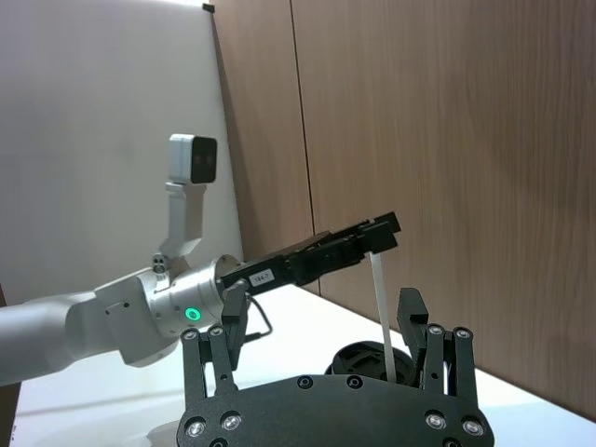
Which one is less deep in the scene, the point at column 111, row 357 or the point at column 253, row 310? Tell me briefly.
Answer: The point at column 111, row 357.
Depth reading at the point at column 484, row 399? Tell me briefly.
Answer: 41 centimeters or so.
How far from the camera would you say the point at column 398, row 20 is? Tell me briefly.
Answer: Maybe 45 centimeters.
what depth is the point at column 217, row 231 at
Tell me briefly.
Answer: It's about 98 centimeters away.
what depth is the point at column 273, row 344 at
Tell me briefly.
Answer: About 57 centimeters from the camera.
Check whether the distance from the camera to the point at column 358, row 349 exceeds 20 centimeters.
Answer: yes
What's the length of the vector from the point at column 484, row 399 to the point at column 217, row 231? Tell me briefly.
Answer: Approximately 74 centimeters.
